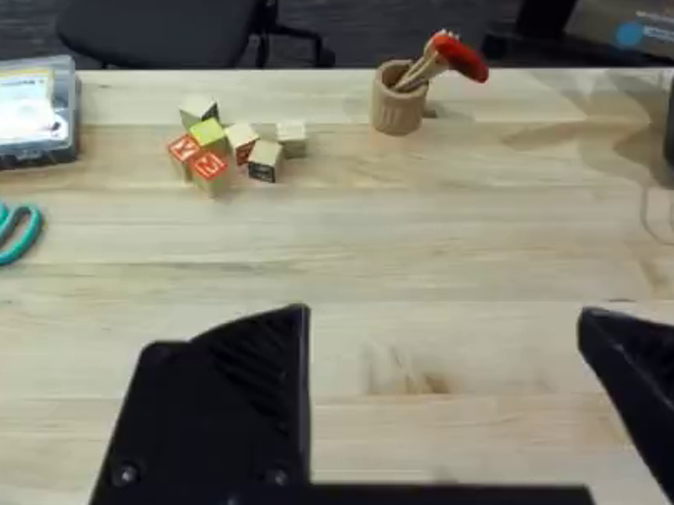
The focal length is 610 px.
Q1. In three-dimensional space, how far apart are the spot at pixel (316, 15) and the spot at pixel (499, 30)? Reply in plain English.
A1. That's roughly 58.1 centimeters.

Q2. What is the depth value of the spot at pixel (150, 77)? Reply in plain English.
A2. 72.7 centimeters from the camera.

Q3. What distance separates the spot at pixel (449, 114) from the spot at pixel (45, 142)? Reply in plain English.
A3. roughly 44.6 centimeters

